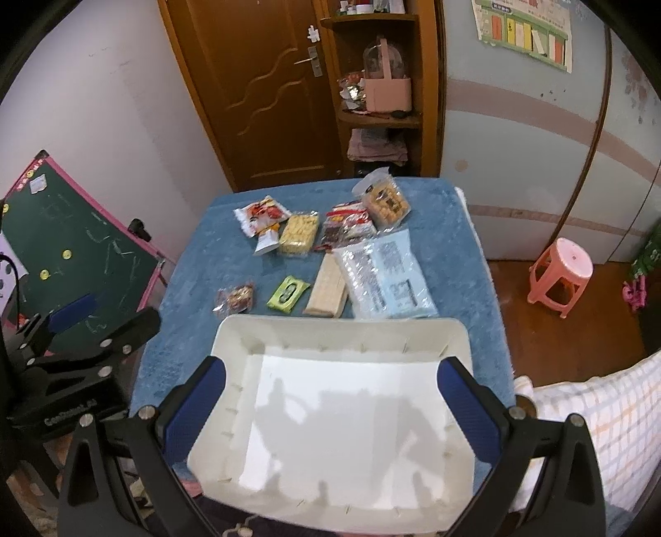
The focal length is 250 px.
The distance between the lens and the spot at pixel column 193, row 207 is 129.9 cm.
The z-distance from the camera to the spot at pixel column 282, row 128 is 130.0 cm.
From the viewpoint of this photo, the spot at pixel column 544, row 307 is 95.8 cm away.
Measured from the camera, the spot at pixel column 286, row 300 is 40.4 cm away.
